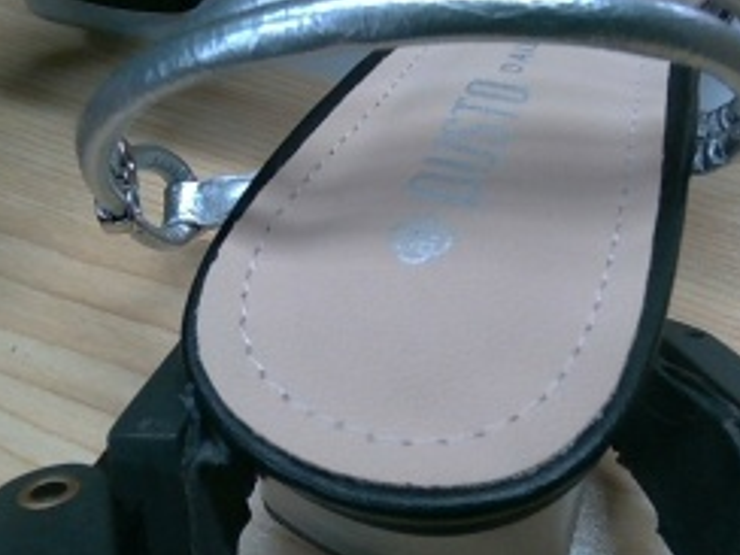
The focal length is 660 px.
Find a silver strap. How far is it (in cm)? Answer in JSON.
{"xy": [441, 10], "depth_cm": 5.3}
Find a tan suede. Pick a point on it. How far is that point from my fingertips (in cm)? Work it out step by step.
Where the fingertips would meet: pixel (435, 362), depth ~ 11.2 cm
Tan suede: pixel (423, 292), depth ~ 6.5 cm
Forward = object depth - fingertip depth = 6.5 - 11.2 = -4.7 cm
Right of the fingertips ~ -0.5 cm
Down from the fingertips ~ -1.0 cm
Total distance = sqrt(forward**2 + right**2 + down**2) = sqrt((-4.7)**2 + (-0.5)**2 + (-1.0)**2) = 4.8 cm
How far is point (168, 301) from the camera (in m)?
0.139
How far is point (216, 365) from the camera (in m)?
0.063
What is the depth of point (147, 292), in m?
0.141
